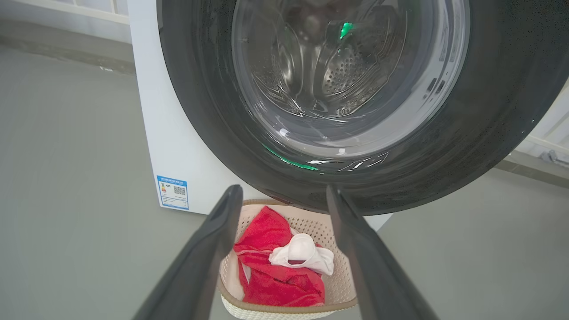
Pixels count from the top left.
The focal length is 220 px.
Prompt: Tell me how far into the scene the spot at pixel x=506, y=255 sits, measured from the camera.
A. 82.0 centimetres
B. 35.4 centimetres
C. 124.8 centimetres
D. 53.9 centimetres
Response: A.

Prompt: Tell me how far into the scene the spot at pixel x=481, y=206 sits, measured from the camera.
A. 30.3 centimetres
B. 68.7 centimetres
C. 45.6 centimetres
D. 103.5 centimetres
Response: D.

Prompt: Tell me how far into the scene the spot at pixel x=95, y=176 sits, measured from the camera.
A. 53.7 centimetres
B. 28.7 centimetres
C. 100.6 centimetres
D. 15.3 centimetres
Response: A.

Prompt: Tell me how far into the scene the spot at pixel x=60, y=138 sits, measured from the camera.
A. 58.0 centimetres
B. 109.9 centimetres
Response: A.

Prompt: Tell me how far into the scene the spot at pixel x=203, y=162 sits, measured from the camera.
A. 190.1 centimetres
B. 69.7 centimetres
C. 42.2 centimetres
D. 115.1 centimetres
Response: C.

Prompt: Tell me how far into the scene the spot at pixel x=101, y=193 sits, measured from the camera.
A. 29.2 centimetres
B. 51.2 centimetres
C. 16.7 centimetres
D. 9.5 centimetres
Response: B.

